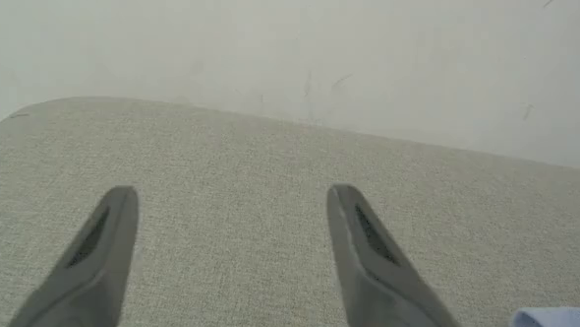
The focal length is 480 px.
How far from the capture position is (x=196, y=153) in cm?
39.5

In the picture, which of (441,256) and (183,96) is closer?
(441,256)

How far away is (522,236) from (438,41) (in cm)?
29.4

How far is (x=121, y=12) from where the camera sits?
1.888 ft

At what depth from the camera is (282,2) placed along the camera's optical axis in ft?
1.825

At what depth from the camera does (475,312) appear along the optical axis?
281 mm

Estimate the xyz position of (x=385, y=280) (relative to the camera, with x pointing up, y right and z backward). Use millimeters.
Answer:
(-19, 15, -81)

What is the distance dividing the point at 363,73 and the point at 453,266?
0.339 m

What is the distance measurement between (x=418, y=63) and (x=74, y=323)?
56.7 centimetres

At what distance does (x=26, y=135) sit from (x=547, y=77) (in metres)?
0.565

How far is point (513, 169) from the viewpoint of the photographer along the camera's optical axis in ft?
1.421

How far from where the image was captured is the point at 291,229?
32.3 cm

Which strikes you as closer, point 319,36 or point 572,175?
point 572,175

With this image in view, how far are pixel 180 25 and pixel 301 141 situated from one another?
0.255 metres

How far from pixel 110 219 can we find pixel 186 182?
0.265 meters

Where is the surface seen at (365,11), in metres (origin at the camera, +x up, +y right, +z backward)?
(0.175, 0.085, -0.555)

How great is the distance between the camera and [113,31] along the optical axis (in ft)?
1.937

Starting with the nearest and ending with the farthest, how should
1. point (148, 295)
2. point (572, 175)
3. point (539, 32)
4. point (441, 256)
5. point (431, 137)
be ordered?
point (148, 295) < point (441, 256) < point (572, 175) < point (539, 32) < point (431, 137)

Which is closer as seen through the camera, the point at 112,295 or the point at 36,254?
the point at 112,295

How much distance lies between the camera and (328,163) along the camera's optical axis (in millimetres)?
407

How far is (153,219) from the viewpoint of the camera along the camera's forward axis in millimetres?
313

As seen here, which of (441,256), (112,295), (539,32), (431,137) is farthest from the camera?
(431,137)

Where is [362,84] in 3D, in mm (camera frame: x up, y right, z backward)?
(99, 88, -610)
